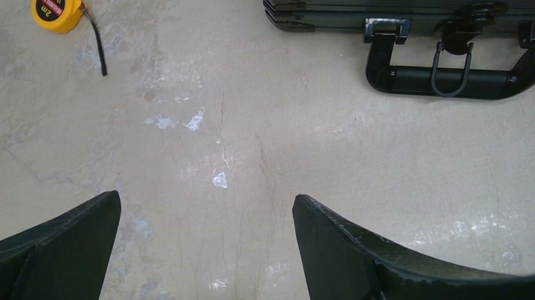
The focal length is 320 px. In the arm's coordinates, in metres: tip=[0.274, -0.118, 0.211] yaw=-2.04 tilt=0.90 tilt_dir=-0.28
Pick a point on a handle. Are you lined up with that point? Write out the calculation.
Handle: pixel (399, 80)
Spot straight below the gripper: (258, 175)
Gap right in the image ≈ 0.133 m
Gap up in the image ≈ 0.090 m
Image right, in the arm's axes = (cos(yaw), sin(yaw)) = (cos(-2.04), sin(-2.04)) = (-0.452, -0.892)
Image up, in the arm's axes = (-sin(yaw), cos(yaw)) = (0.892, -0.452)
Move = gap right × image right + gap up × image up = 0.133 × (-0.452, -0.892) + 0.090 × (0.892, -0.452) = (0.020, -0.159) m
New position = tip + move = (0.274, -0.118) + (0.020, -0.159) = (0.294, -0.277) m
Length of the move = √(0.020² + (-0.159)²) = 0.160 m
Lined up (within 0.02 m)? 0.160 ≥ 0.02, so no
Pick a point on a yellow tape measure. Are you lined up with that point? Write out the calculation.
Yellow tape measure: pixel (58, 7)
Spot straight below the gripper: (258, 175)
Gap right in the image ≈ -0.229 m
Gap up in the image ≈ 0.191 m
Image right, in the arm's axes = (cos(yaw), sin(yaw)) = (cos(-2.04), sin(-2.04)) = (-0.452, -0.892)
Image up, in the arm's axes = (-sin(yaw), cos(yaw)) = (0.892, -0.452)
Move = gap right × image right + gap up × image up = -0.229 × (-0.452, -0.892) + 0.191 × (0.892, -0.452) = (0.274, 0.118) m
New position = tip + move = (0.274, -0.118) + (0.274, 0.118) = (0.548, 0.000) m
Length of the move = √(0.274² + 0.118²) = 0.298 m
Lined up (within 0.02 m)? 0.298 ≥ 0.02, so no
